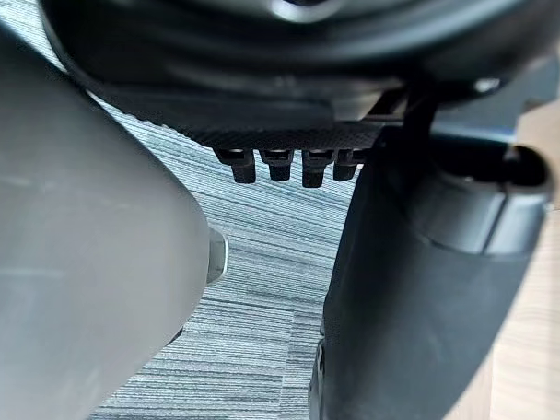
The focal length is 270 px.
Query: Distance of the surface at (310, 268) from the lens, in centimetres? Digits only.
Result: 54.4
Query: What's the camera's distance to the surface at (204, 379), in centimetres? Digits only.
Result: 45.1
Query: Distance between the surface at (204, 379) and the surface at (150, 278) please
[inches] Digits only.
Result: 18.3
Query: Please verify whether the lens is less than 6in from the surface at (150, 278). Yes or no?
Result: yes
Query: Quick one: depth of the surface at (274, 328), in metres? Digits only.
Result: 0.500
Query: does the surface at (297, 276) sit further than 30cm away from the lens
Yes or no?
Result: yes
